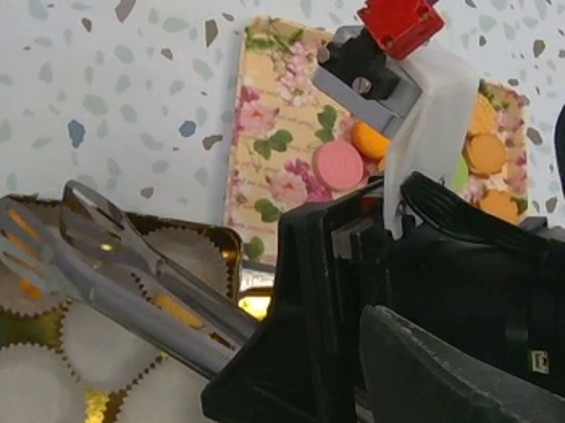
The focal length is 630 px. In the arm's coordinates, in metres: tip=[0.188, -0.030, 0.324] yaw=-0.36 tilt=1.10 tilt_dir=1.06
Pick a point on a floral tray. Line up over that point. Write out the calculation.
Floral tray: pixel (273, 138)
Where the gripper would land: (63, 347)
Offset right in the image ≈ 0.165 m
Offset up in the image ≈ 0.174 m
Image right, in the arm's axes = (cos(yaw), sin(yaw)) = (cos(-0.36), sin(-0.36)) = (0.936, -0.352)
Image up, in the arm's axes = (-sin(yaw), cos(yaw)) = (0.352, 0.936)
Move = offset right * image right + offset up * image up = 0.165 * (0.936, -0.352) + 0.174 * (0.352, 0.936) = (0.216, 0.105) m
Target = tip + move = (0.188, -0.030) + (0.216, 0.105) = (0.404, 0.075) m
Length of the move = sqrt(0.216^2 + 0.105^2) = 0.240 m
Lined up before moving (within 0.02 m)? 0.240 >= 0.02, so no
